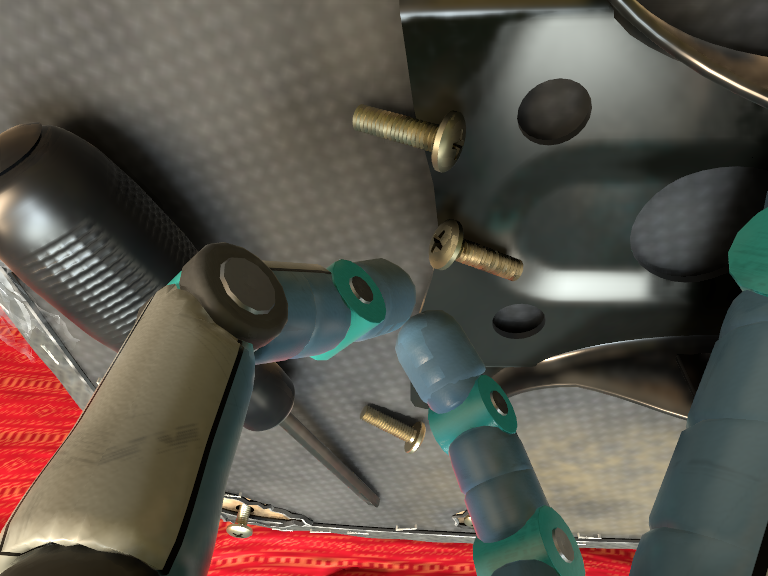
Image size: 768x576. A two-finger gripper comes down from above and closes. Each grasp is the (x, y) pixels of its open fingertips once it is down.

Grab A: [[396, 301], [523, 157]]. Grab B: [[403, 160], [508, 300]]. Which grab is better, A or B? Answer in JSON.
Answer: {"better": "A", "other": "slips"}

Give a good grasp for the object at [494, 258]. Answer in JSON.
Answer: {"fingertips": [[432, 307], [499, 147]]}

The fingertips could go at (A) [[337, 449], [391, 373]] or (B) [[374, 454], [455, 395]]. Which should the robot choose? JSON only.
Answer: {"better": "B", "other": "slips"}

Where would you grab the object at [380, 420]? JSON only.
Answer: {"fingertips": [[365, 446], [461, 403]]}

